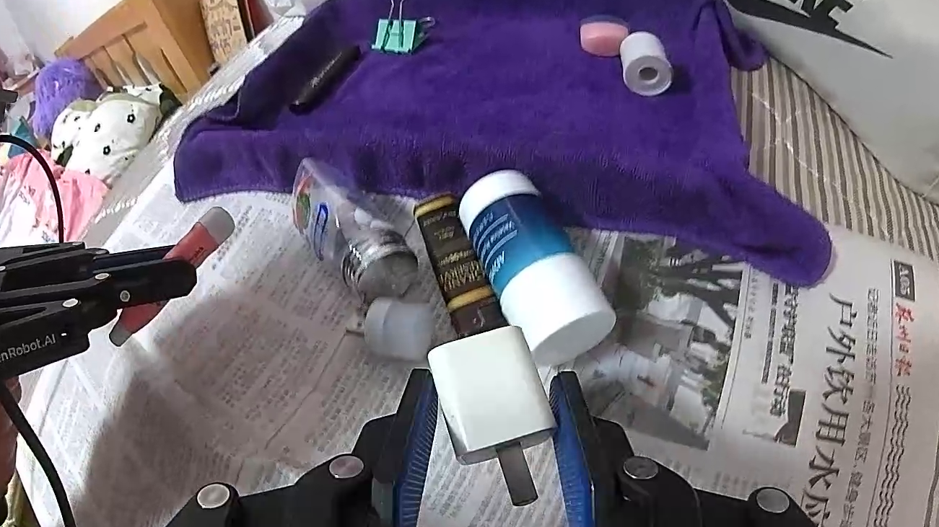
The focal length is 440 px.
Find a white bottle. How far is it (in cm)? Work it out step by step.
Position in the image: (550, 295)
Edge pixels: (493, 289), (569, 243)
Span in pixels = sqrt((569 - 493)^2 + (289 - 243)^2) = 89 px
Actual span: about 3.2 cm
Depth = focal length * actual span / span in pixels = 440 * 3.2 / 89 = 15.8 cm
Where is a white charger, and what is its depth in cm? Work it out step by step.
Position in the image: (494, 403)
Edge pixels: (450, 435), (549, 403)
Span in pixels = sqrt((549 - 450)^2 + (435 - 403)^2) = 104 px
Actual span: about 2.5 cm
Depth = focal length * actual span / span in pixels = 440 * 2.5 / 104 = 10.6 cm
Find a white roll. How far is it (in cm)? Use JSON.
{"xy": [647, 71], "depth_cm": 23.1}
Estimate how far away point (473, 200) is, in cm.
17.9
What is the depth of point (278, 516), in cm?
6.4
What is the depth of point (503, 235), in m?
0.17
